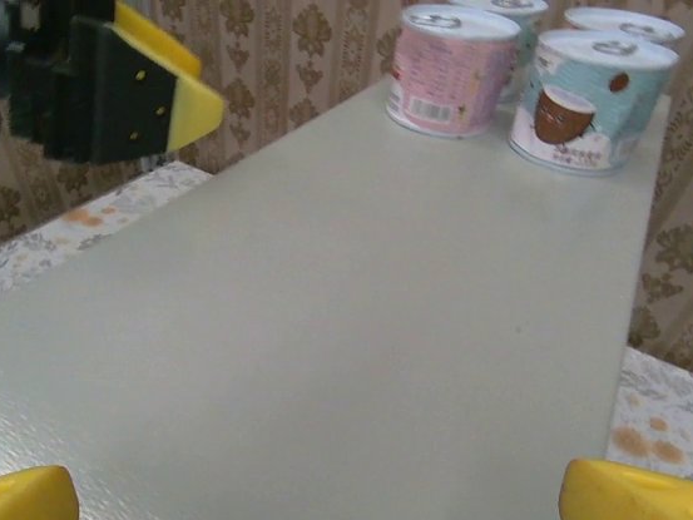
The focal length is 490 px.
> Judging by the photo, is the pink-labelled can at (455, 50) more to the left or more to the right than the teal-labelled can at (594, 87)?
left
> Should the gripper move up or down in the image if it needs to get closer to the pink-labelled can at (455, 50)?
up
